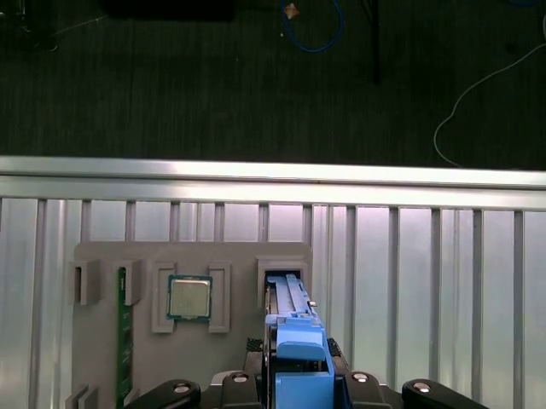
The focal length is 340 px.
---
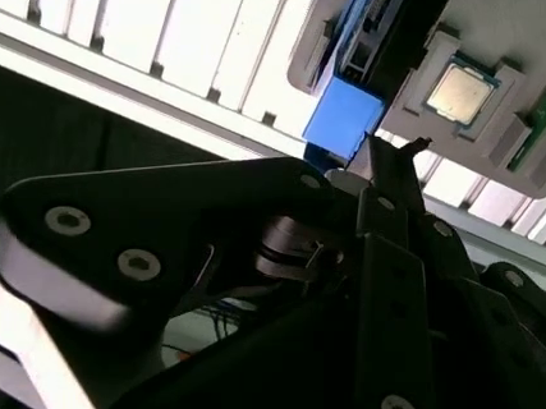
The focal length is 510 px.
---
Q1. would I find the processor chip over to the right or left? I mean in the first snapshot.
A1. left

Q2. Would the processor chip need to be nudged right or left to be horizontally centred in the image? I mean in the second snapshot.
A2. left

